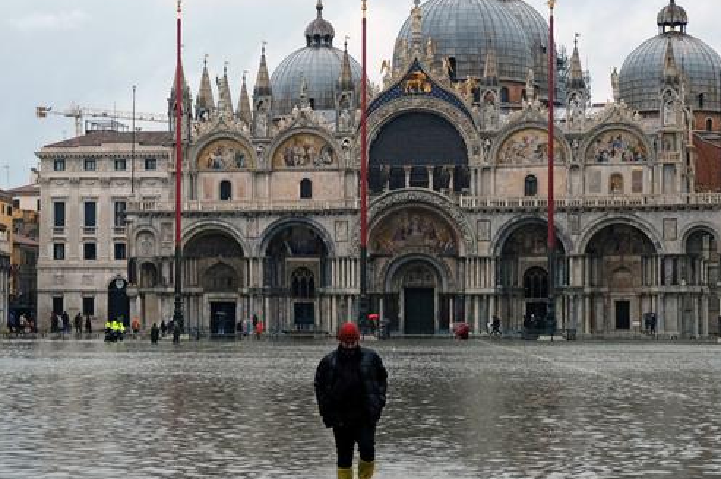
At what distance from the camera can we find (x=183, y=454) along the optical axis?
63.5 ft

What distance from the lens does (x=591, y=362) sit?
49.6 meters

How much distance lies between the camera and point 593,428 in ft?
75.4

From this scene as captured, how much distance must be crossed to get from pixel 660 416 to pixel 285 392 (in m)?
8.54

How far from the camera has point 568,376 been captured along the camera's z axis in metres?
39.6

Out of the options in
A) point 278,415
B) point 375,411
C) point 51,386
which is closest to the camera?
point 375,411

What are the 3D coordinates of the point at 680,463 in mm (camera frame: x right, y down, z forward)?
(3114, 2183, 18328)

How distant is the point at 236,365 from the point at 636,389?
15563 millimetres

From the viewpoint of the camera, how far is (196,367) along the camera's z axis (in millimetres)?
45429

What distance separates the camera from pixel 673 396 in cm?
3054

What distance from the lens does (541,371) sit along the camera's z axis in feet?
140

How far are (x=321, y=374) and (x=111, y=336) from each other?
65.1 metres

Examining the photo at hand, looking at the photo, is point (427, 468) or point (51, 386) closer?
point (427, 468)

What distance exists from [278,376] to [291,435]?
57.2 ft

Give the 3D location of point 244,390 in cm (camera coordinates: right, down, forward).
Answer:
(-200, 262, 3246)

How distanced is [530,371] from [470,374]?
2.32 meters

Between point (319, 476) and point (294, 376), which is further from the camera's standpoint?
point (294, 376)

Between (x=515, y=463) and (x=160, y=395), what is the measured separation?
13.4m

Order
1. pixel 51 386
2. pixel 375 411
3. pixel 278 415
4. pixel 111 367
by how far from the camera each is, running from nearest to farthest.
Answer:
1. pixel 375 411
2. pixel 278 415
3. pixel 51 386
4. pixel 111 367

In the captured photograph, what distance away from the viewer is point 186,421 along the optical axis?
2429 centimetres

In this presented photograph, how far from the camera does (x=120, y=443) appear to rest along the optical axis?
20.7 meters

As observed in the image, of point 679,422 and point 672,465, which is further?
point 679,422

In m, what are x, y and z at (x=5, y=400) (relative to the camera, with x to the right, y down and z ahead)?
(-5.40, 2.46, 28.46)
